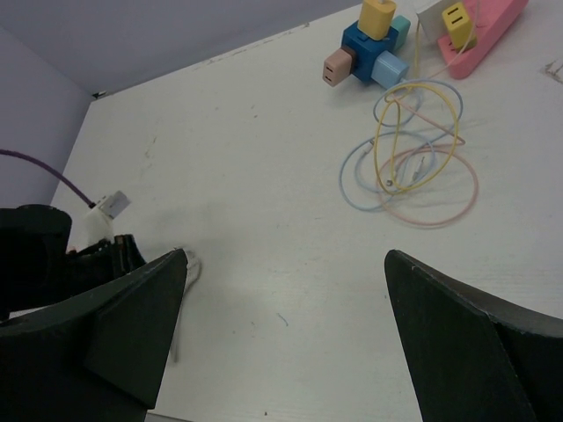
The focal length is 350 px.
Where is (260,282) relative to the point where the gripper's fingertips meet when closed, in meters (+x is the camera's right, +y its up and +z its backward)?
(-0.038, -0.075, -0.337)

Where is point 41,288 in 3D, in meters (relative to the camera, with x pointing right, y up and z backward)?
(-0.267, -0.078, -0.370)

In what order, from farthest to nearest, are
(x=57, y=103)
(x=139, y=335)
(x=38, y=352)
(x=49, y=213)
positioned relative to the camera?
(x=57, y=103) > (x=49, y=213) > (x=139, y=335) > (x=38, y=352)

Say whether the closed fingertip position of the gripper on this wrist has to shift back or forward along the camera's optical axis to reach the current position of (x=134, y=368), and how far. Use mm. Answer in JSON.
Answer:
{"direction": "back", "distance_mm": 49}

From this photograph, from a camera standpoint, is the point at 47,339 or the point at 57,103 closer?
the point at 47,339

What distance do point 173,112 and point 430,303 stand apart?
756 millimetres

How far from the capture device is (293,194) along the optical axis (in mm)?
522

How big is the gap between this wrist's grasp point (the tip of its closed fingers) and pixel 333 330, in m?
0.297

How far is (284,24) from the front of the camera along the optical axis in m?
0.706

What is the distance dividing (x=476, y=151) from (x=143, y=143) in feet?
2.117

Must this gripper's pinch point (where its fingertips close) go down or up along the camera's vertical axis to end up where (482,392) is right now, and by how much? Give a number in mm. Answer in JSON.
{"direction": "down", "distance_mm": 21}

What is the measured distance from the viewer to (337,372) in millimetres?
395

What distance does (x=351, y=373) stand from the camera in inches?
15.28

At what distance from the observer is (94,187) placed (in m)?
0.771

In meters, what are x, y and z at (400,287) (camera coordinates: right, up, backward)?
(0.042, -0.027, -0.128)

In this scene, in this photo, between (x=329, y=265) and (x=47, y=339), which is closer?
(x=47, y=339)

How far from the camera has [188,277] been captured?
21.56 inches

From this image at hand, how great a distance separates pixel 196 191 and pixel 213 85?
0.254m

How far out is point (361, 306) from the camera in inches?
16.25

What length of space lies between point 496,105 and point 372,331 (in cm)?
32.5

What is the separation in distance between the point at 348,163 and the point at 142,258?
319mm

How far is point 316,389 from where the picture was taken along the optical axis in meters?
0.398

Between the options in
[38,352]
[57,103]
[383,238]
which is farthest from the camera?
[57,103]

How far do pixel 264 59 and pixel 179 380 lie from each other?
1.933ft

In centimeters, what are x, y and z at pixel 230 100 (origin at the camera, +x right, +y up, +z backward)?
(-11.5, 22.8, -68.1)

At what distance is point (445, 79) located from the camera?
1.596ft

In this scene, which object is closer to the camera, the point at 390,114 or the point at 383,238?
the point at 383,238
